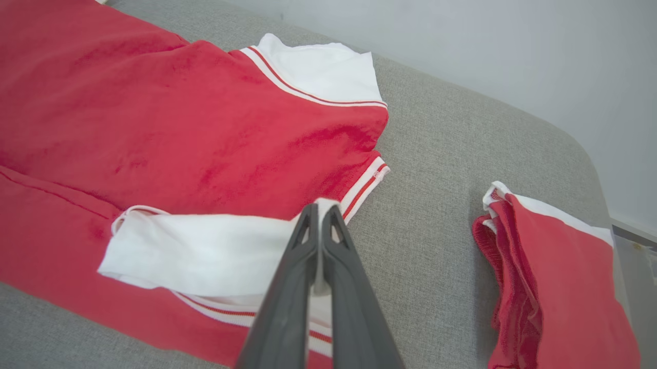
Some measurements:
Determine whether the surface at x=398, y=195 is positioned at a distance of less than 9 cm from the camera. nope
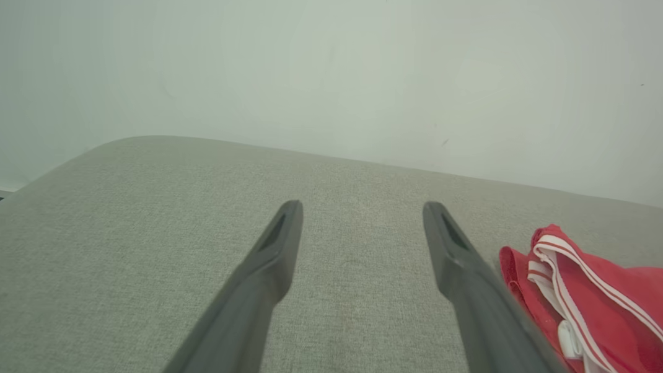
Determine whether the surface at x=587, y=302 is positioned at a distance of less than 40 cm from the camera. yep
